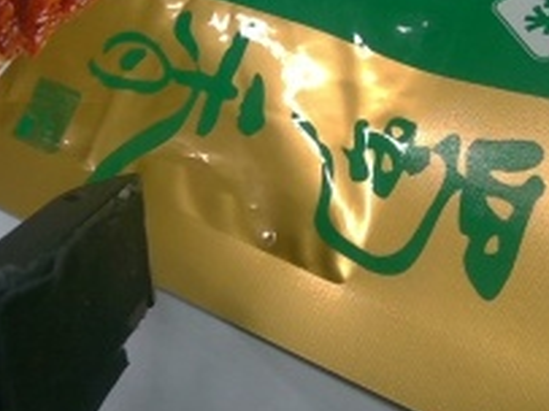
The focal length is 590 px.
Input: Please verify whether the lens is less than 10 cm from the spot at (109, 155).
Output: No
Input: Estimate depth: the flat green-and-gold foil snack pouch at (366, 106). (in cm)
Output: 11.2 cm
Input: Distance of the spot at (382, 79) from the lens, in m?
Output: 0.113 m
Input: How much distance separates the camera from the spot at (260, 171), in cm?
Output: 11.6 cm
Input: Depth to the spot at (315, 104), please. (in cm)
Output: 11.6 cm
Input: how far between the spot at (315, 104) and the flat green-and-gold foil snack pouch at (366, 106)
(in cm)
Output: 1.0 cm
